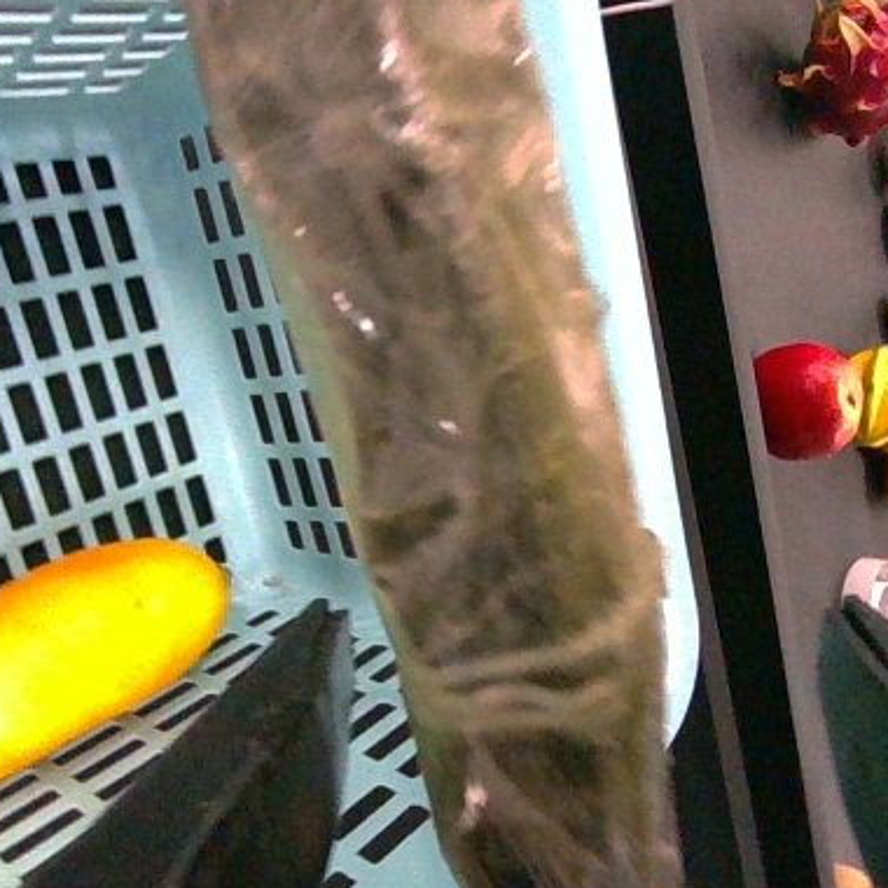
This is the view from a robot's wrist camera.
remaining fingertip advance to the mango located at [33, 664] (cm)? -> I'd say 13.8 cm.
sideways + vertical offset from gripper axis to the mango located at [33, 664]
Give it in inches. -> The in-plane displacement from the gripper axis to the mango located at [33, 664] amounts to 5.9 in to the left and 5.3 in down.
